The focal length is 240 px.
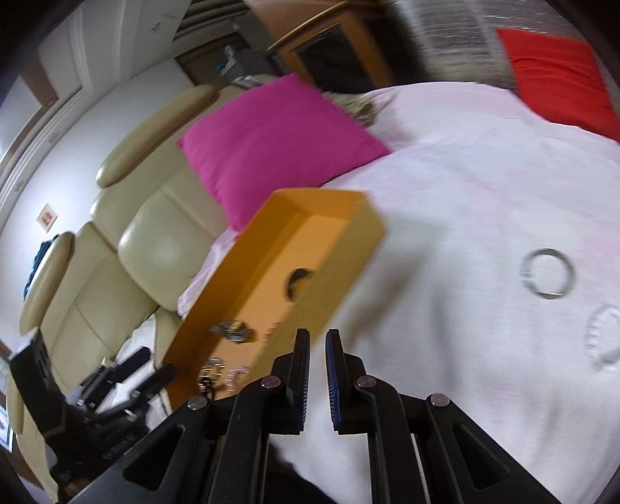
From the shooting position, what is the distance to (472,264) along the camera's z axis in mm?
203

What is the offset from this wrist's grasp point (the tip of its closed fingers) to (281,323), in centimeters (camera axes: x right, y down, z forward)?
(-3.1, 0.9, 8.2)

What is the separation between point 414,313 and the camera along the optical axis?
206 millimetres

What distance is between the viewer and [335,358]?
9.0cm

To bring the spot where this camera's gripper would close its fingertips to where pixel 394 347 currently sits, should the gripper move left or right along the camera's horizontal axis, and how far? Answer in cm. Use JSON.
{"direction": "right", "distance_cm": 7.1}

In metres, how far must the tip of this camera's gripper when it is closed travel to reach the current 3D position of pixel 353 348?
0.103

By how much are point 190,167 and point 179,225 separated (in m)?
0.165

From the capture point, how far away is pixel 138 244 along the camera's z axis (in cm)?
49.9

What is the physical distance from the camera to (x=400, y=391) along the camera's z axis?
0.562 ft

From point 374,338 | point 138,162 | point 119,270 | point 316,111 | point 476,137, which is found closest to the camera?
point 374,338

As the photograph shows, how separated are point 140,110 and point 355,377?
14.980 feet

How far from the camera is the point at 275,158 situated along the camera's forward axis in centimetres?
41.8

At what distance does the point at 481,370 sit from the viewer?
143 mm

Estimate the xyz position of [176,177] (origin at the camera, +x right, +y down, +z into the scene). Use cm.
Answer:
(-36.7, -25.4, 52.2)

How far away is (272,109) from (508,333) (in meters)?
0.557

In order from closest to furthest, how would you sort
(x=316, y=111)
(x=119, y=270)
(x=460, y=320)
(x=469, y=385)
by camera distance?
(x=469, y=385) → (x=460, y=320) → (x=316, y=111) → (x=119, y=270)

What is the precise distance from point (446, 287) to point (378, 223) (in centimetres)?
10.4

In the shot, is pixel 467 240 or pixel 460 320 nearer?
pixel 460 320

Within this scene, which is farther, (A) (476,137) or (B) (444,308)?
(A) (476,137)

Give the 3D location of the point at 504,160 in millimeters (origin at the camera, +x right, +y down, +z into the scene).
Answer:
(311, -184, 262)

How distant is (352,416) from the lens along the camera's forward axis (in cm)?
6.2

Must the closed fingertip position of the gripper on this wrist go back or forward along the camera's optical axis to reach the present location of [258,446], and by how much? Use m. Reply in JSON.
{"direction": "back", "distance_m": 0.084}

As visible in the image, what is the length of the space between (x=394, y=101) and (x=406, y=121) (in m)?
0.075

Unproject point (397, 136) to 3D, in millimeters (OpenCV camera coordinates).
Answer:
(205, -335, 488)

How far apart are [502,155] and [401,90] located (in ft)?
1.197

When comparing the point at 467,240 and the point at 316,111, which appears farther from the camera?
the point at 316,111

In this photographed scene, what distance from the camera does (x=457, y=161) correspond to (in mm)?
312
